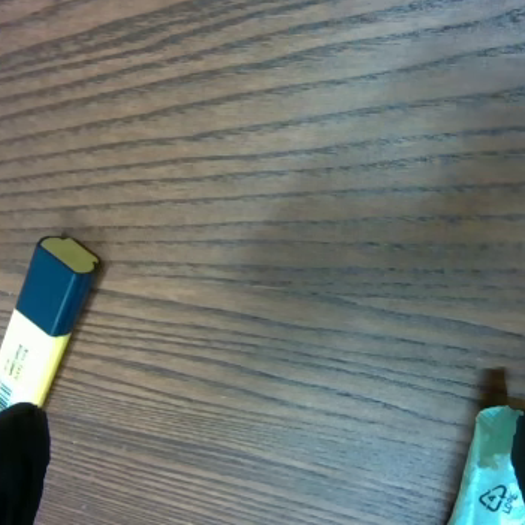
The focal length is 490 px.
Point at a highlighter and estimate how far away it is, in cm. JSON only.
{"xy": [65, 263], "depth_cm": 18.1}
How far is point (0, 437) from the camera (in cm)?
8.0
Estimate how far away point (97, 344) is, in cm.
20.7
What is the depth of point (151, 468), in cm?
21.6
